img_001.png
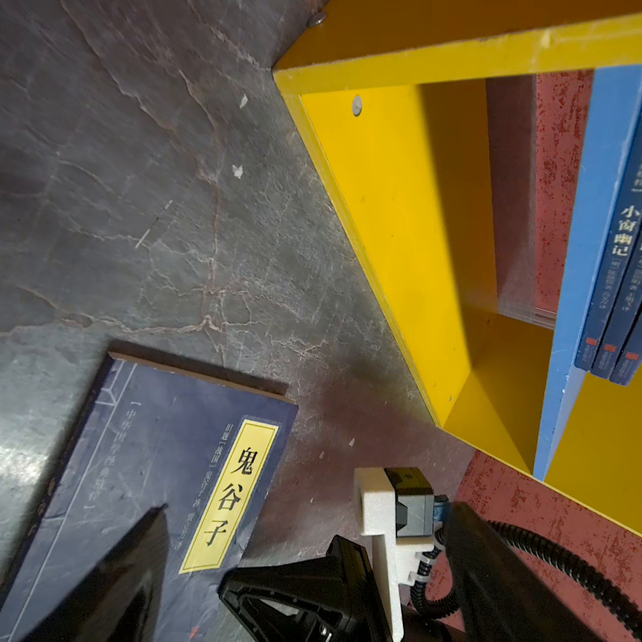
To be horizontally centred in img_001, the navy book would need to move right.
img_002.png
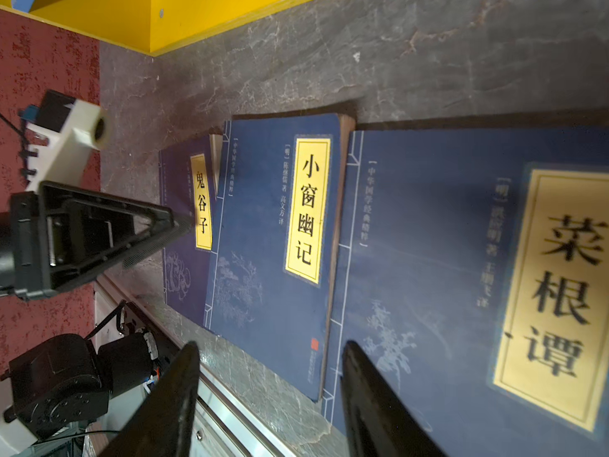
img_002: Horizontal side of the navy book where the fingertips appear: right
